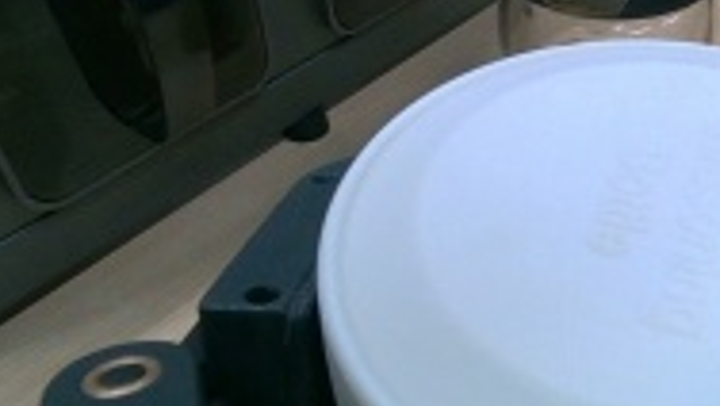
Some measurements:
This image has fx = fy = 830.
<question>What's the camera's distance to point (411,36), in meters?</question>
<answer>about 0.330 m</answer>
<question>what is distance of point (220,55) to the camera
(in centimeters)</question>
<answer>about 25.1 cm</answer>
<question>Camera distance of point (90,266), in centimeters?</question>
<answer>about 28.5 cm</answer>
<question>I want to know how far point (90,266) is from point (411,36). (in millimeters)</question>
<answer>about 141 mm</answer>
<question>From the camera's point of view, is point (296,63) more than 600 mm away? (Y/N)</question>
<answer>N</answer>
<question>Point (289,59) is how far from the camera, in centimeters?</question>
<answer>about 28.8 cm</answer>
